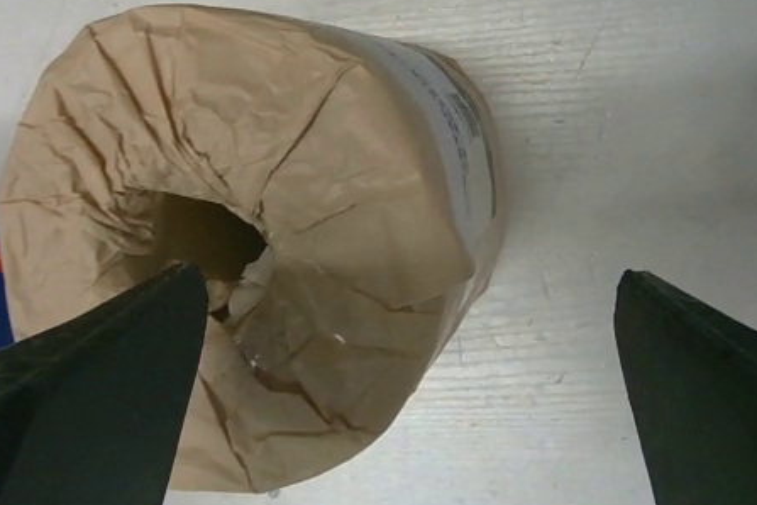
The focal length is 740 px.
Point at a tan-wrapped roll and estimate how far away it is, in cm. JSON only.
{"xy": [305, 124], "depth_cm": 14.4}
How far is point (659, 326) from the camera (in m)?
0.122
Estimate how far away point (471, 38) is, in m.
0.246
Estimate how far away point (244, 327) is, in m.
0.155
